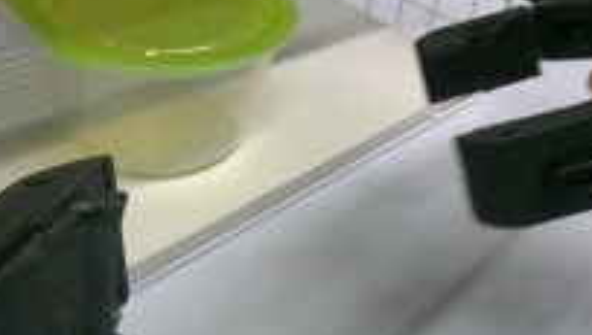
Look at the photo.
Which of these two is further from the camera: the spot at pixel [313, 301], the spot at pixel [48, 205]? spot at pixel [313, 301]
How far is the spot at pixel [290, 196] from where the picture was taken in m? 0.279
What's the depth to the spot at pixel [494, 272] in m? 0.263
